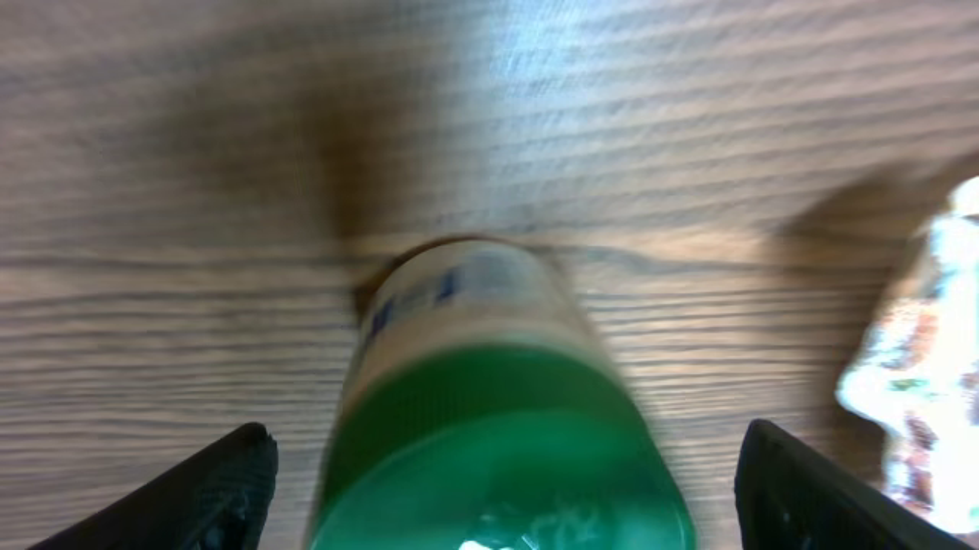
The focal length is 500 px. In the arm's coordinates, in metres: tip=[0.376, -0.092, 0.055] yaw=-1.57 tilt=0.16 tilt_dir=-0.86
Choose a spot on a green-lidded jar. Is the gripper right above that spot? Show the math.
Green-lidded jar: at (494, 456)
Where the gripper would land: (463, 315)
Gap right in the image ≈ -0.002 m
Gap up in the image ≈ 0.019 m (measured parallel to the ground, though from here the point appears below the landing spot)
Image right, in the arm's axes = (cos(yaw), sin(yaw)) = (cos(-1.57), sin(-1.57)) = (0.001, -1.000)
Image up, in the arm's axes = (-sin(yaw), cos(yaw)) = (1.000, 0.001)
Move = gap right × image right + gap up × image up = -0.002 × (0.001, -1.000) + 0.019 × (1.000, 0.001) = (0.019, 0.002) m
Target = tip + move = (0.376, -0.092) + (0.019, 0.002) = (0.395, -0.090) m
Distance to move = √(0.019² + 0.002²) = 0.019 m
Lined up (within 0.02 m)? 0.019 < 0.02, so yes
